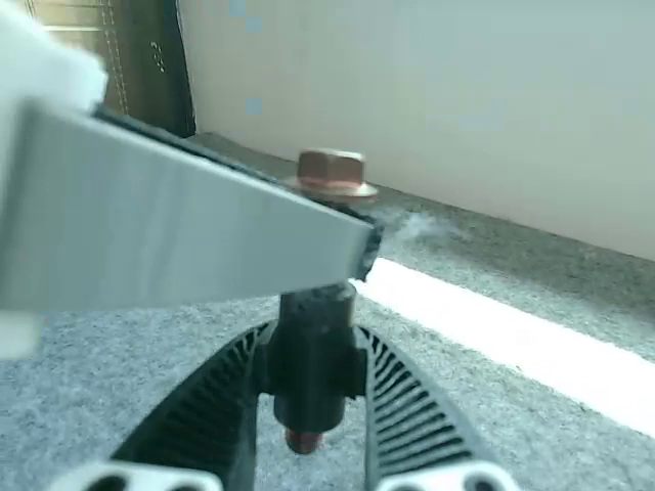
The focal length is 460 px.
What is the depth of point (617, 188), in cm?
41.3
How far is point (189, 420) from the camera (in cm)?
8.8
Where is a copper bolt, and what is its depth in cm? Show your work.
Pixel: (331, 174)
Edge pixels: (331, 201), (334, 151)
Span in the image = √((334 − 331)² + (201 − 151)²) = 50 px
Actual span ≈ 1.1 cm
Distance from the camera = focal length × actual span ÷ span in the image = 460 × 1.1 ÷ 50 = 10.1 cm
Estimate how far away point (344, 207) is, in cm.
10.3
